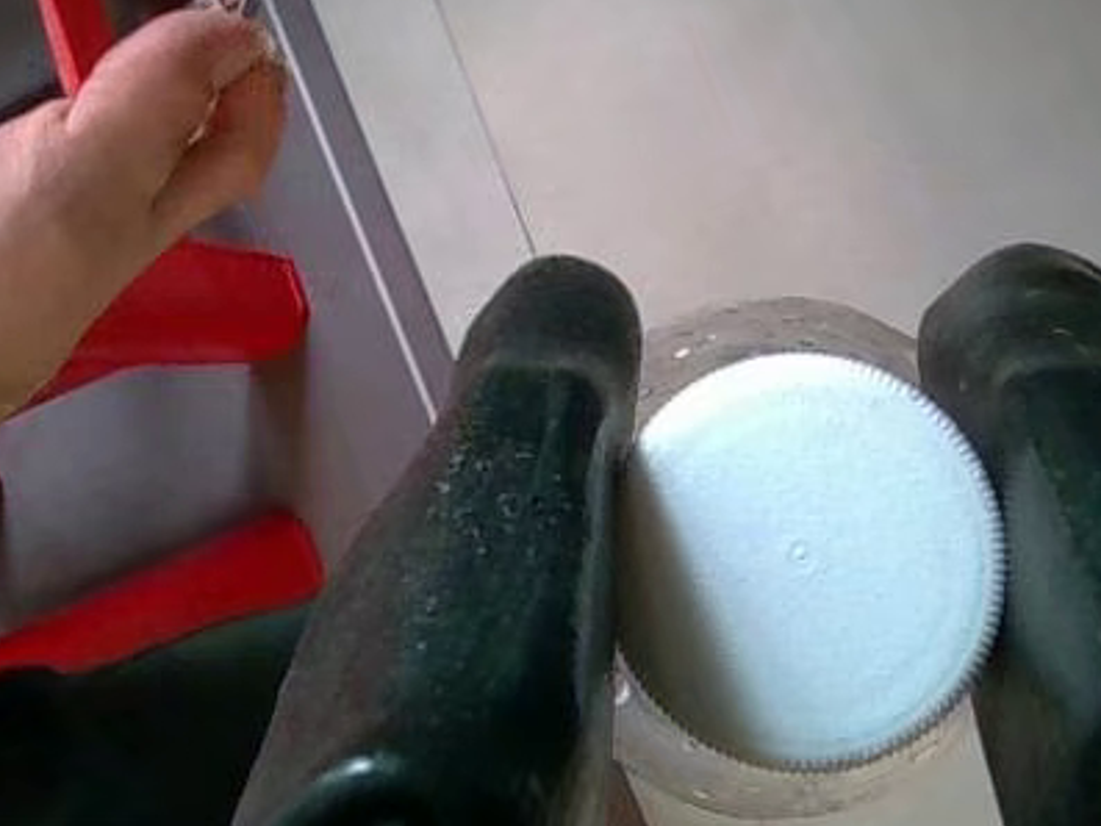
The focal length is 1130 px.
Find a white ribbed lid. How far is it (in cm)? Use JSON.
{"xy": [808, 508], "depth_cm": 7.4}
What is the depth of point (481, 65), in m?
0.744
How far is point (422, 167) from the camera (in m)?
0.754
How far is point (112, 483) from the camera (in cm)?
82.0
